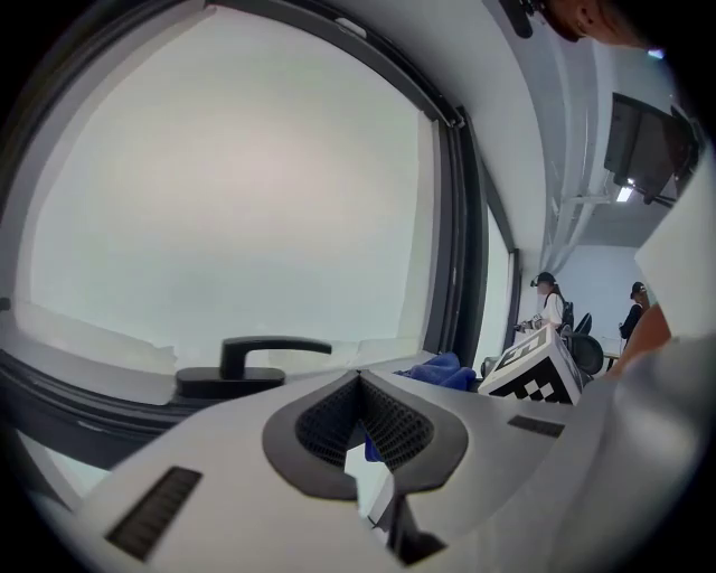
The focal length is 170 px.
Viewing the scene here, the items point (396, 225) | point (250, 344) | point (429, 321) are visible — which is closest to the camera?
point (250, 344)

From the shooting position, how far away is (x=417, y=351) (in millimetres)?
397

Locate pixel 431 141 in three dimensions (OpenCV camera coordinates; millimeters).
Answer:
(230, -478, 423)

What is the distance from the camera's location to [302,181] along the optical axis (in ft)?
0.708

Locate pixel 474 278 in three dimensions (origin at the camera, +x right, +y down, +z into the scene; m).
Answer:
(0.271, -0.024, 0.355)

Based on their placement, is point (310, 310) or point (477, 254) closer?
point (310, 310)

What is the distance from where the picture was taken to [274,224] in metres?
0.199

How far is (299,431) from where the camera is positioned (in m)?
0.051

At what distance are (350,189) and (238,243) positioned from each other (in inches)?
7.73

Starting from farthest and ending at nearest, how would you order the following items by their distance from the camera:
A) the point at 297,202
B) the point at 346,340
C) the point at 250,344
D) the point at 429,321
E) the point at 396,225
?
the point at 429,321 > the point at 396,225 > the point at 346,340 > the point at 297,202 > the point at 250,344

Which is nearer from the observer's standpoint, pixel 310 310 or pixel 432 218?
pixel 310 310

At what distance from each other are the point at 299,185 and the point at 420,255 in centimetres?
29.7

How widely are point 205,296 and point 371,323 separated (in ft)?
0.845

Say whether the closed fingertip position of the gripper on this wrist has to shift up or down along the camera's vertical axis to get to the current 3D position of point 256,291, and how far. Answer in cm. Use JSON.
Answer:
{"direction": "up", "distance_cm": 4.9}

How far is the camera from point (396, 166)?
1.088 ft

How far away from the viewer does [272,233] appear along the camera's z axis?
0.651 ft

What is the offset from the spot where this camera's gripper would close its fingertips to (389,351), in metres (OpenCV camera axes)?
(0.053, 0.080, 0.227)

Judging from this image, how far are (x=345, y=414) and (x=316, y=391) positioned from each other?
2.6 centimetres

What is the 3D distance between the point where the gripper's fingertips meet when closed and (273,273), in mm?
167

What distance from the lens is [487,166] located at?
0.613 metres

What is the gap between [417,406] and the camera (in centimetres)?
6.2

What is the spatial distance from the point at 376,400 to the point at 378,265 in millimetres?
252

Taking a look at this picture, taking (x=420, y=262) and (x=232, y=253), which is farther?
(x=420, y=262)

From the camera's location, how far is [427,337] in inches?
15.64

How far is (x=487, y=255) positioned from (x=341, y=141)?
0.420 metres

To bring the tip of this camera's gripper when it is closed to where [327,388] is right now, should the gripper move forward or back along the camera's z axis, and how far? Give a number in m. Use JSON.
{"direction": "back", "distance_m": 0.031}

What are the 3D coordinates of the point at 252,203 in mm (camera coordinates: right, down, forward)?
(-136, -108, 179)
